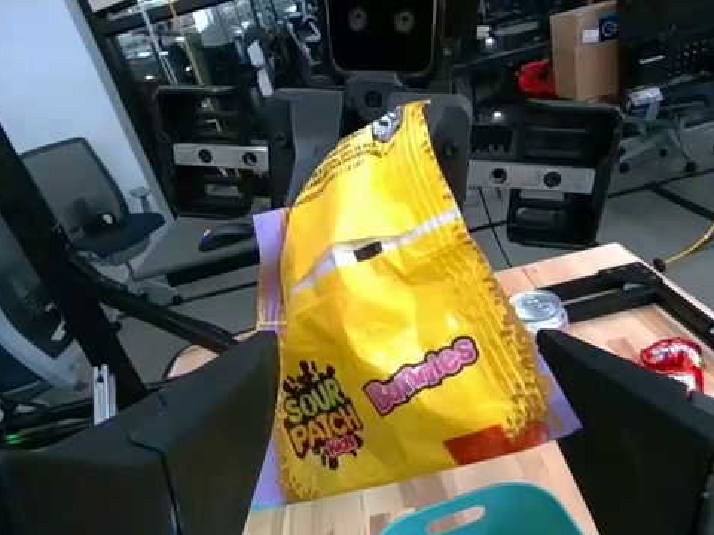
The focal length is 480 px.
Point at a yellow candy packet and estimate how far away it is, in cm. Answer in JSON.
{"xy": [420, 388], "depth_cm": 9.5}
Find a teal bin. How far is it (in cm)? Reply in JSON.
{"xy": [525, 511], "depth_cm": 36.5}
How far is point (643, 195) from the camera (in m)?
2.964
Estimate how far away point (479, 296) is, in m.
0.097
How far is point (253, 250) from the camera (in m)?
1.055
